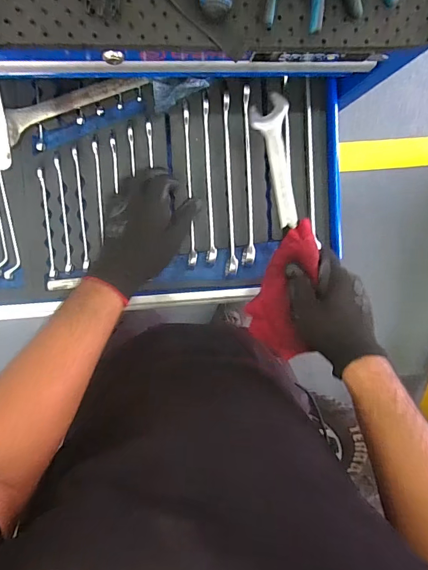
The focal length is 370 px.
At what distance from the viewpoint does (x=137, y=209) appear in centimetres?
42.3

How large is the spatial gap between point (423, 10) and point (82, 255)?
0.488m

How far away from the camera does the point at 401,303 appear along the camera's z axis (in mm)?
1473

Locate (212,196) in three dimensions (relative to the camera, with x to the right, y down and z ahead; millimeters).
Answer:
(-2, -127, 523)

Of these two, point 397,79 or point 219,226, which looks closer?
point 219,226

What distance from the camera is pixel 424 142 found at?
133.3 centimetres

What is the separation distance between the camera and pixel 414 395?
4.786 ft

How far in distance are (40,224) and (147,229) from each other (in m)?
0.178

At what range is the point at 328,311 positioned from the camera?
1.286 ft

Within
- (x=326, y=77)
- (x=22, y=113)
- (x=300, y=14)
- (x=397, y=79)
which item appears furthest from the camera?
(x=397, y=79)

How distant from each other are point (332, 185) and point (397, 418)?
0.319 m

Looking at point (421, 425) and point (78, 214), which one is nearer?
point (421, 425)

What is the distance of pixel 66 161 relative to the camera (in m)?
0.491

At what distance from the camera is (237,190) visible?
1.724ft

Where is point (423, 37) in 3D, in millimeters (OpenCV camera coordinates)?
(218, -258, 379)

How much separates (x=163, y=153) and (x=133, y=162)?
1.71 inches

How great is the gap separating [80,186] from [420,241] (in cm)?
134.7

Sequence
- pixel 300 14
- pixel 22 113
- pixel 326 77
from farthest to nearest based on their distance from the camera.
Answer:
pixel 326 77 > pixel 22 113 > pixel 300 14

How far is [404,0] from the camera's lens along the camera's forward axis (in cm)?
37.4

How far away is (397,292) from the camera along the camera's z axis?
57.74 inches

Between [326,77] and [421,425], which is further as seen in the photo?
[326,77]

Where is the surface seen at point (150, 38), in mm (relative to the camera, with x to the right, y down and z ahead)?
(-61, -240, 346)

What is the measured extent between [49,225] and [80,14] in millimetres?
260
